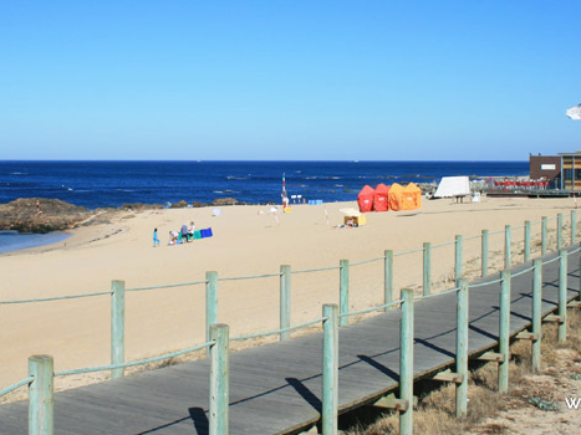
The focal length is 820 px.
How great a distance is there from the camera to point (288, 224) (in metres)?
36.0

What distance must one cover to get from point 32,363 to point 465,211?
108 feet

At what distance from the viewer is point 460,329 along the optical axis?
7.65 meters

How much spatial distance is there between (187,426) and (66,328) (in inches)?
312

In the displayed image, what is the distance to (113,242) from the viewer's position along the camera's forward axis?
32251 millimetres

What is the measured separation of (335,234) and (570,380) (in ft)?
62.9

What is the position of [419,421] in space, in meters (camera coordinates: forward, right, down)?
(7.75, 1.21, 1.92)

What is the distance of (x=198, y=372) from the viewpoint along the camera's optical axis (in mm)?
7295

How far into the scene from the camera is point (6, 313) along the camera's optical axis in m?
14.6

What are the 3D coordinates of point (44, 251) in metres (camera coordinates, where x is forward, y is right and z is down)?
(31.05, -9.51, 1.32)

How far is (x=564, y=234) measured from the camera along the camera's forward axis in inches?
942

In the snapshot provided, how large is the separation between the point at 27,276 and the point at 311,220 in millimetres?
18418

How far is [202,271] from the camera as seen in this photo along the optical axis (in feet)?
66.1

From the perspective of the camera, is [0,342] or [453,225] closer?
[0,342]

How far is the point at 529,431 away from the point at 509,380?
1.78m

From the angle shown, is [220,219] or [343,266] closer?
[343,266]

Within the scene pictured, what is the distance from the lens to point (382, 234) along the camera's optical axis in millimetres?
27208

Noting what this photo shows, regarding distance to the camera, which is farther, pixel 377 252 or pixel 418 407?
pixel 377 252

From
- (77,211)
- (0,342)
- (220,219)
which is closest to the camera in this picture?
(0,342)

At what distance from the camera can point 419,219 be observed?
32.7 m

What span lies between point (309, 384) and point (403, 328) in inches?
36.3

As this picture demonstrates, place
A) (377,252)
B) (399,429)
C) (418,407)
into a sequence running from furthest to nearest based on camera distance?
(377,252)
(418,407)
(399,429)

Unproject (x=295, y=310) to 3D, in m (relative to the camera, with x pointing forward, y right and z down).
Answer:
(13.77, 0.08, 1.56)
